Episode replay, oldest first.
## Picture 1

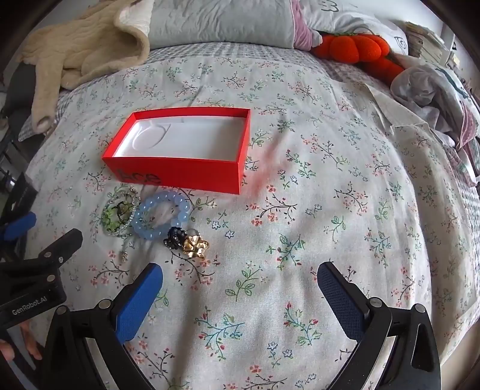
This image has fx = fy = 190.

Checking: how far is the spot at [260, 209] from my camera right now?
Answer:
207 mm
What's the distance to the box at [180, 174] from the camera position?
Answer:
191 mm
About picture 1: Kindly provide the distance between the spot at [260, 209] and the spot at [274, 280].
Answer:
80 mm
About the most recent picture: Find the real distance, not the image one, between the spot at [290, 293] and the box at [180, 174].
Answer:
170 mm
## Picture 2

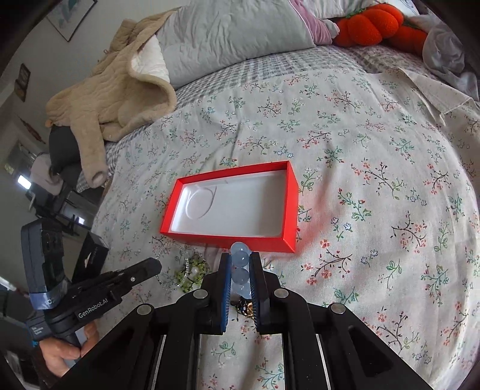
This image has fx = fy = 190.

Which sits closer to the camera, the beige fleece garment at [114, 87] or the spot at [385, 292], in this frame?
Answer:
The spot at [385, 292]
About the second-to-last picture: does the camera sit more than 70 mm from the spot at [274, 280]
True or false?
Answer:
True
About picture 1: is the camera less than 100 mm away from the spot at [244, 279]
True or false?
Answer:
False
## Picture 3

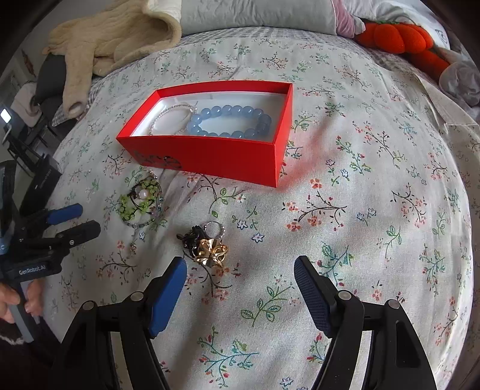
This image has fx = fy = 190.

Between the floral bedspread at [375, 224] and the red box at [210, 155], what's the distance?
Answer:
159 mm
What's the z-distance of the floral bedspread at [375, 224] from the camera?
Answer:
135 mm
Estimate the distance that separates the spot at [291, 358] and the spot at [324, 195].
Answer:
140 mm
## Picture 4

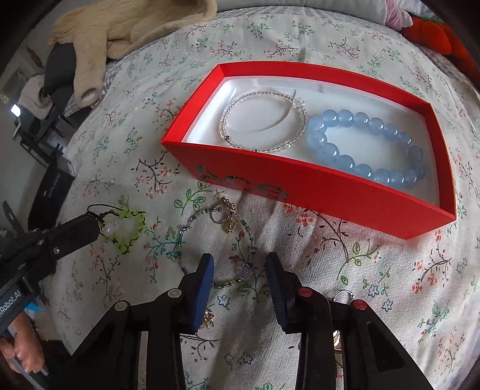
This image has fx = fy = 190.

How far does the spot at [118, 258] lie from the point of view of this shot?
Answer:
151 mm
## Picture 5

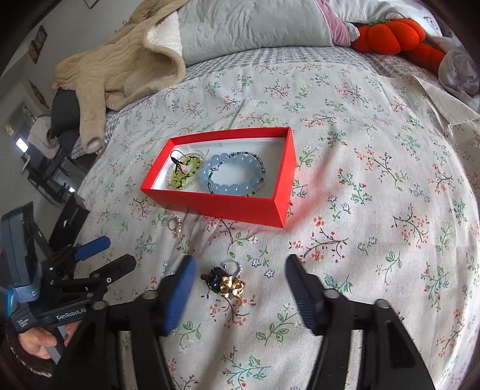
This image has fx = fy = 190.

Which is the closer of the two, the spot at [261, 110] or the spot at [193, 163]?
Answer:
The spot at [193, 163]
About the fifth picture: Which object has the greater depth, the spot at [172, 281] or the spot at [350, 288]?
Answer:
The spot at [350, 288]
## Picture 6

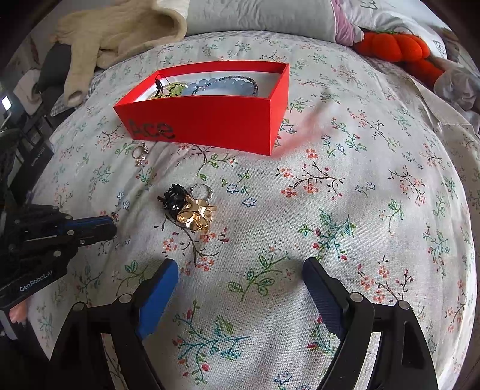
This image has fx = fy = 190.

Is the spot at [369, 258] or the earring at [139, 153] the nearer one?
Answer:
The spot at [369, 258]
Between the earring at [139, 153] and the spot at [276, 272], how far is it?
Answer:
189 mm
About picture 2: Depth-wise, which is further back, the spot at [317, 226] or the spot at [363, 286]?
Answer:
The spot at [317, 226]
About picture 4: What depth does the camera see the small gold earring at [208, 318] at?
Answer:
118 mm
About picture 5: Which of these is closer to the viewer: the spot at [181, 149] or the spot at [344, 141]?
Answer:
The spot at [344, 141]
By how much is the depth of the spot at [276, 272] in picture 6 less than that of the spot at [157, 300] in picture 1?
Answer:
45 mm
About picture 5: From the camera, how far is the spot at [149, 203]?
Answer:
276 mm
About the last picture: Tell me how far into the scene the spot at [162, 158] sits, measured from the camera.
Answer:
168 mm
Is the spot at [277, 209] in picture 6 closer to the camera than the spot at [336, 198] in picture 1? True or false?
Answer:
True
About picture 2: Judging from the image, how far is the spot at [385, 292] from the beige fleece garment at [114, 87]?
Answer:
1193 mm
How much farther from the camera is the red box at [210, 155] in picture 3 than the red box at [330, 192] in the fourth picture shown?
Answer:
64 mm
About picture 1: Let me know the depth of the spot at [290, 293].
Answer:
166 mm
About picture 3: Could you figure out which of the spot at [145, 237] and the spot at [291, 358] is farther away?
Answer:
The spot at [145, 237]
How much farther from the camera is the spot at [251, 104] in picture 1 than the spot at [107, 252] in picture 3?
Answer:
140 mm
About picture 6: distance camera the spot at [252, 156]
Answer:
151 mm
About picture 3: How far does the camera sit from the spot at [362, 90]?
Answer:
234 mm
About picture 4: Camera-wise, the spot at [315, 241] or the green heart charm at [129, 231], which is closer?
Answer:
The spot at [315, 241]
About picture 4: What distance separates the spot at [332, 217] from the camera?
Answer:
115 mm
